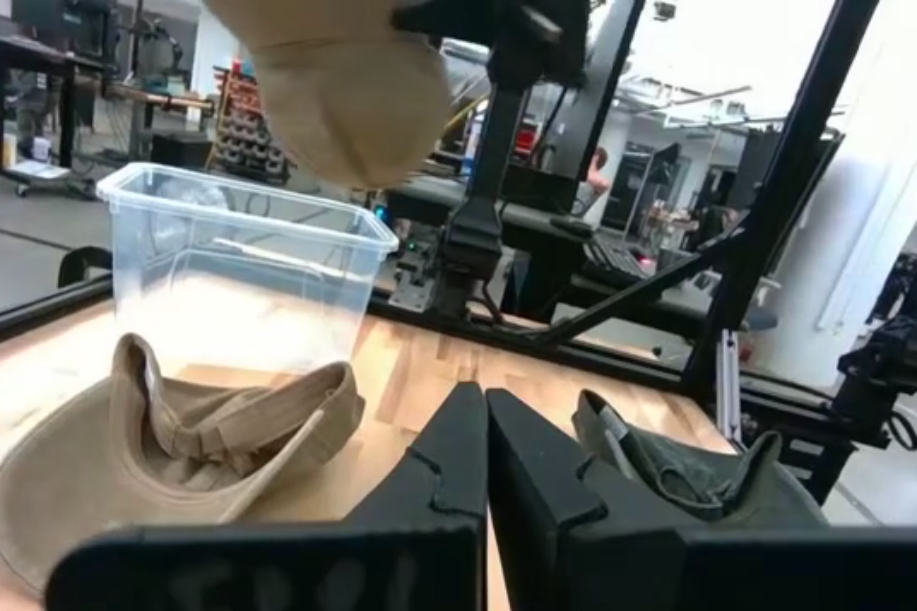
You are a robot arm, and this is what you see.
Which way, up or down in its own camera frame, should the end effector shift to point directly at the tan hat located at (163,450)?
down
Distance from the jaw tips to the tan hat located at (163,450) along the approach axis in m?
0.193
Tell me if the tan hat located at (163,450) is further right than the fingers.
no
